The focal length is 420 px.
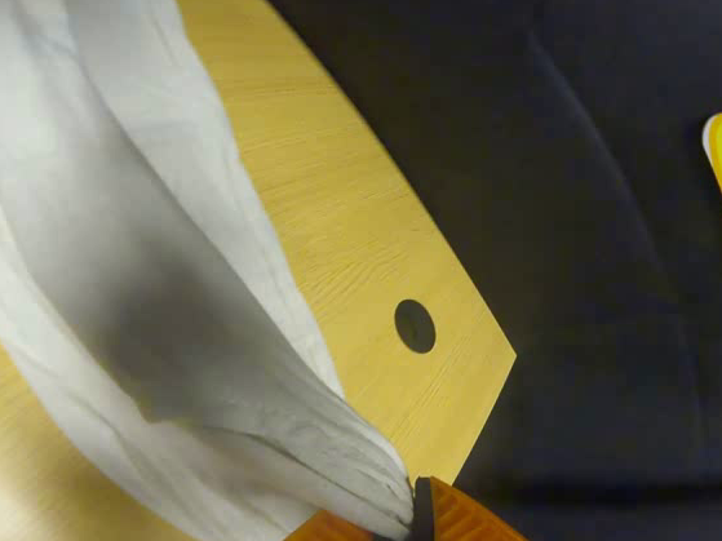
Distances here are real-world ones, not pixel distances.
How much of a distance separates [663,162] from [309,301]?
1.037ft

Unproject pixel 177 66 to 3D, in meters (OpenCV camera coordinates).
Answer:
(-0.170, -0.215, 0.311)

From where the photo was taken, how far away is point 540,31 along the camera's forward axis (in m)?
0.268

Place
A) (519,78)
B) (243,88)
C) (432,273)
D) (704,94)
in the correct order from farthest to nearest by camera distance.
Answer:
1. (432,273)
2. (243,88)
3. (519,78)
4. (704,94)

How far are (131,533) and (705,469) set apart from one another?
1.785 feet

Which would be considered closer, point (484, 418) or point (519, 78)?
point (519, 78)

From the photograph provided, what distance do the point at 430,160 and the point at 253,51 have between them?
0.258m

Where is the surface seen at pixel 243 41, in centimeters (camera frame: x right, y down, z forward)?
(-14.3, -30.9, 40.8)

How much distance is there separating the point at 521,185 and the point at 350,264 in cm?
18.4

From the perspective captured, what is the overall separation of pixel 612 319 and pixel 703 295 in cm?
10.7

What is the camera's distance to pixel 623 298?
35.2 centimetres

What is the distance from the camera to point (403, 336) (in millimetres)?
369

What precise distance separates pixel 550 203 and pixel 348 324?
0.228m

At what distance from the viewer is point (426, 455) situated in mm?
313

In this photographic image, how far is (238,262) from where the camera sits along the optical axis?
11.25 inches

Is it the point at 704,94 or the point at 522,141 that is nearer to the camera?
the point at 704,94

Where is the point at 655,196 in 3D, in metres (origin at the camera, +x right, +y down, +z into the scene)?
(0.246, -0.077, 0.283)

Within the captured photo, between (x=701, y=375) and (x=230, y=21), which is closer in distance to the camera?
(x=701, y=375)

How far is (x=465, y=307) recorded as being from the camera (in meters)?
0.463

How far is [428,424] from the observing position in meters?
0.333

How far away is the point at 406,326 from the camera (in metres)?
0.381

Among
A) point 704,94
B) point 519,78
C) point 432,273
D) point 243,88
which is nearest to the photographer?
point 704,94

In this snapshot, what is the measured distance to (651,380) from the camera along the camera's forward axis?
1.174 ft
